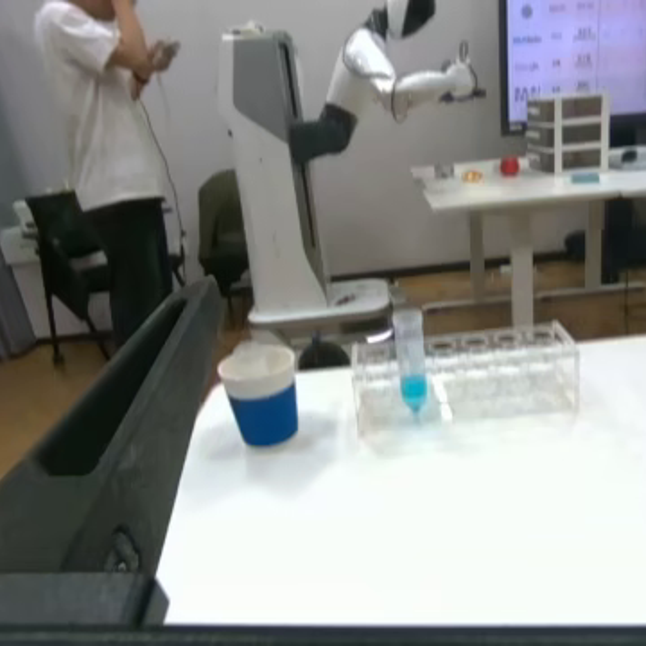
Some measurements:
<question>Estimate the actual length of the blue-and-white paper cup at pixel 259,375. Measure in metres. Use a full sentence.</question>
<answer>The estimated length of the blue-and-white paper cup at pixel 259,375 is 0.106 meters.</answer>
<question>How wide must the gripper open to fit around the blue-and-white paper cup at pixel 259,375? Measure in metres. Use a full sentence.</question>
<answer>To fit around the blue-and-white paper cup at pixel 259,375, the fingers should spread 0.064 meters.</answer>
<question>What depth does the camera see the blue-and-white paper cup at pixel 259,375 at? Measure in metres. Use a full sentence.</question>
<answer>In this image, the depth of the blue-and-white paper cup at pixel 259,375 is roughly 0.560 meters.</answer>
